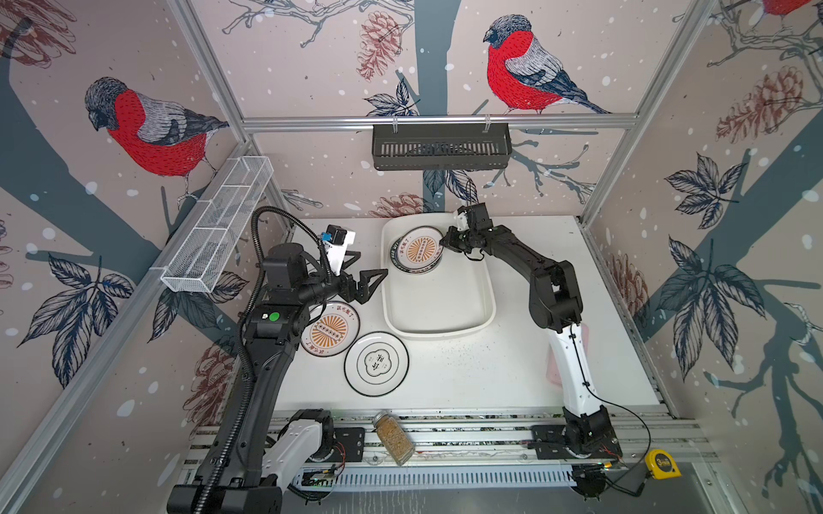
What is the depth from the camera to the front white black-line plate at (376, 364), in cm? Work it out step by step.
Opposite edges: (353, 341), (399, 387)
Actual size ~ 18.3 cm
Size in pixels = sqrt((399 - 353)**2 + (387 - 341)**2) = 65 px
Focal length ~ 310 px
Distance = focal length * actual size / size in pixels = 310 * 18.3 / 65 = 87.3 cm
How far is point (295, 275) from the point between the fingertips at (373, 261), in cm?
19.5
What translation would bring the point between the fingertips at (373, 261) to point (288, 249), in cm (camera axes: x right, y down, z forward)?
-12.2, -2.8, -15.7
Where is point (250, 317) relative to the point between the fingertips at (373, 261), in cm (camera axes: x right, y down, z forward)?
-16.3, 7.8, -20.0
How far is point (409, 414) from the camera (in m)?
0.816
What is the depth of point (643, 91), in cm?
88.5
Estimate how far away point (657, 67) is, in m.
0.842
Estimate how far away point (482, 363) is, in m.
0.881
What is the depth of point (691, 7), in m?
0.738
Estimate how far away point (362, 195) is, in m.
1.187
